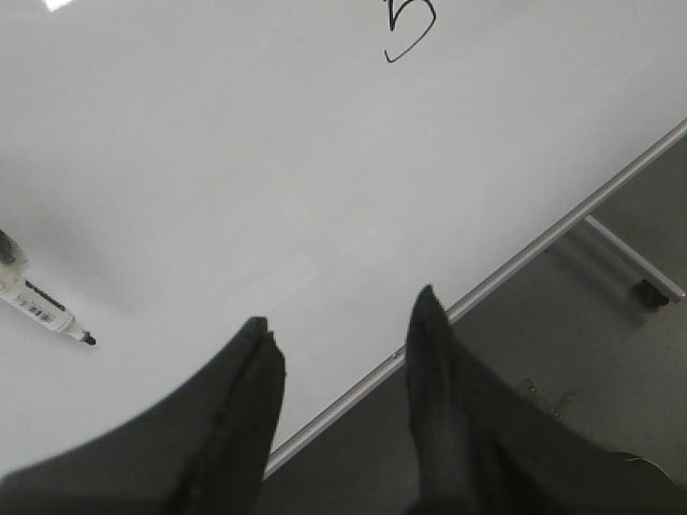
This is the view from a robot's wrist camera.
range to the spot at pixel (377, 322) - 18.0 in
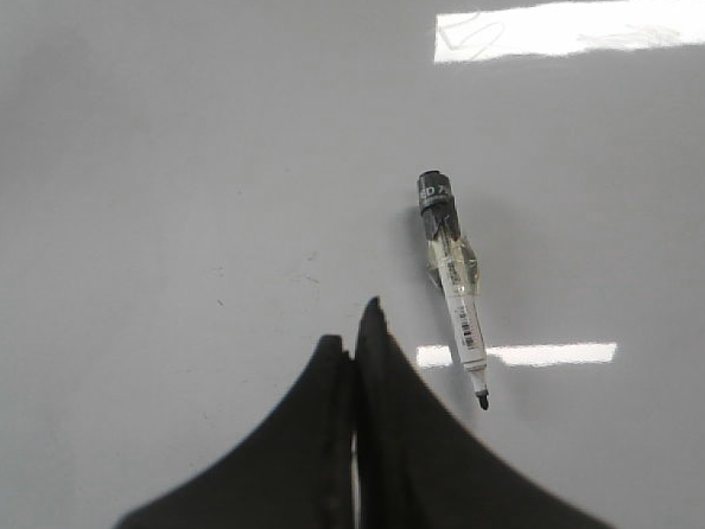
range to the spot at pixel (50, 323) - 14.1 in
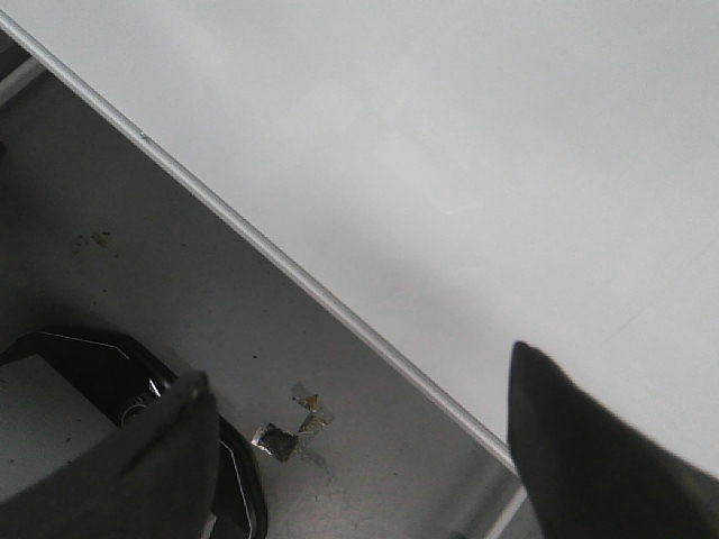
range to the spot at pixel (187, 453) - 3.7 in
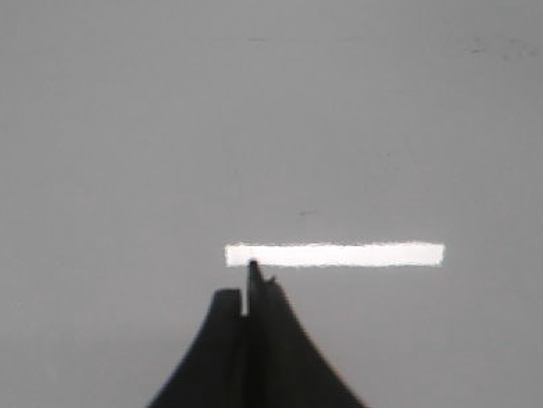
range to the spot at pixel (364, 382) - 13.1 in
